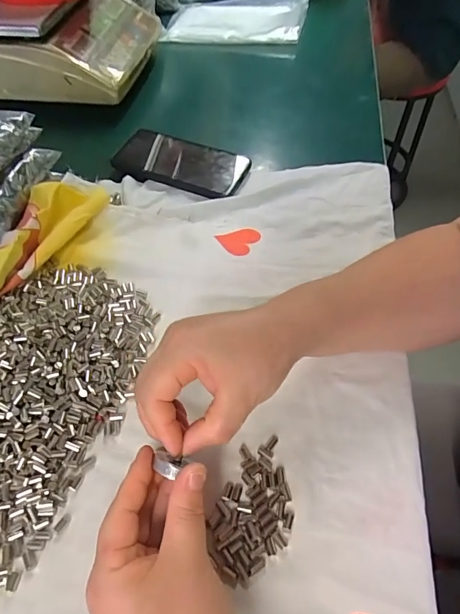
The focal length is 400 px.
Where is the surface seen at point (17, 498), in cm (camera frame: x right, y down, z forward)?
(-14.7, 13.3, 25.3)

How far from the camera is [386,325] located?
299 mm

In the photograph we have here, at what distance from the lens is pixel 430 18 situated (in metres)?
1.102

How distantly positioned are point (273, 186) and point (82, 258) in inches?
9.07

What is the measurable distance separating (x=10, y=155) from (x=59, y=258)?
114mm

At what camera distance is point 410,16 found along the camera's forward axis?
1.145 meters

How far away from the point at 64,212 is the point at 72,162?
24.1 centimetres

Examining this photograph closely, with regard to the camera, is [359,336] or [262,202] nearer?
[359,336]

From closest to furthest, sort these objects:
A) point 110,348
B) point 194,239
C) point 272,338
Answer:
point 272,338
point 110,348
point 194,239

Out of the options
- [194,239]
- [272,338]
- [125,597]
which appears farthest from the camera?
[194,239]

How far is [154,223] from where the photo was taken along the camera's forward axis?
0.442 meters

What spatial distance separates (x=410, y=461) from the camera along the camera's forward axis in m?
0.295

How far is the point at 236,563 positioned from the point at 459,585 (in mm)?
293

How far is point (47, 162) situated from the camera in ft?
1.483

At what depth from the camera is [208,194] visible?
47.9 centimetres

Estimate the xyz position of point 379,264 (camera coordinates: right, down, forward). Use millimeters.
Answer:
(107, -30, 310)

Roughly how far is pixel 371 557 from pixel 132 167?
45.9 cm

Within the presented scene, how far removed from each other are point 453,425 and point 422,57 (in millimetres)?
1098

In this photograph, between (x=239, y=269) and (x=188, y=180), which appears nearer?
(x=239, y=269)

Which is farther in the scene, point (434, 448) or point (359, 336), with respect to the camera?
point (434, 448)

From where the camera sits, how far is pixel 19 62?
1.820ft

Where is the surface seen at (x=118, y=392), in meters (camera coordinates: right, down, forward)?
(-0.091, 0.070, 0.313)

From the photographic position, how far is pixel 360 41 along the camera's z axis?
108.4 cm
